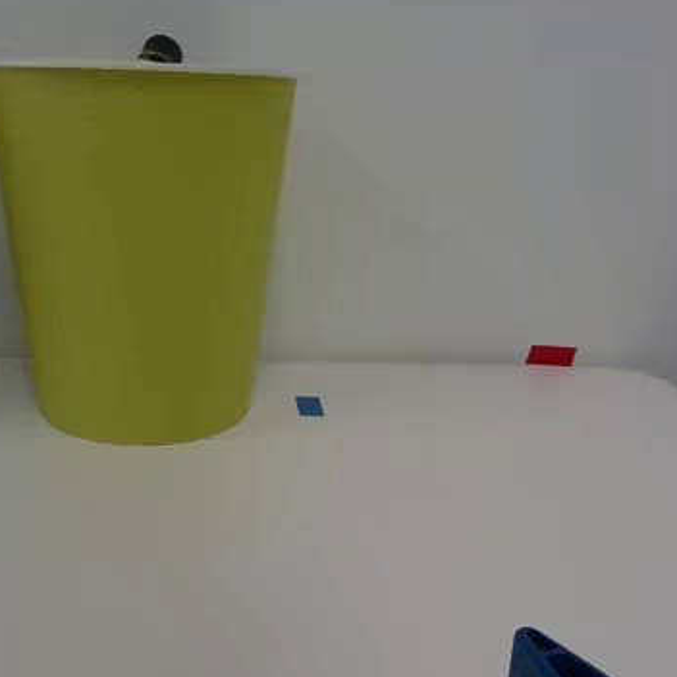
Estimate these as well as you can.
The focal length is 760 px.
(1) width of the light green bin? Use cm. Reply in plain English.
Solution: Around 17.2 centimeters, I'd say.
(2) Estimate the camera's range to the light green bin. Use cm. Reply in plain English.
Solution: It's roughly 44.4 centimeters from the lens.
